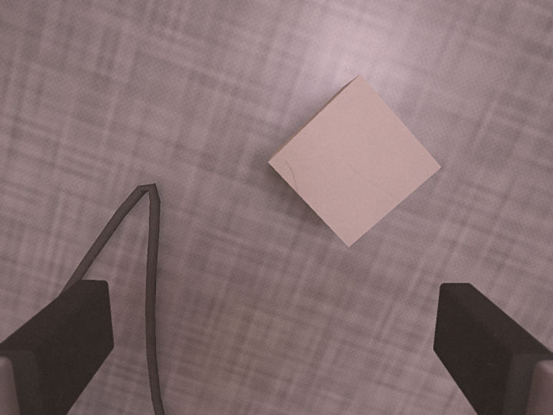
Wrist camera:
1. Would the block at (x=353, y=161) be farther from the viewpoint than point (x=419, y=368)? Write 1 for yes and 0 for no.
0
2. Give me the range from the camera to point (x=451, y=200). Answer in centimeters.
Roughly 18.5 centimeters.
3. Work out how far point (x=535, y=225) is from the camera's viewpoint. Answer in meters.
Roughly 0.186 meters.
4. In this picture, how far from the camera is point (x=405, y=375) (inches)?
Roughly 8.1 inches.
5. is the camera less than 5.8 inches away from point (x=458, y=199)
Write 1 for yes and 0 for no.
0
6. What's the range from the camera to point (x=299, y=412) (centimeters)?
Roughly 21.1 centimeters.
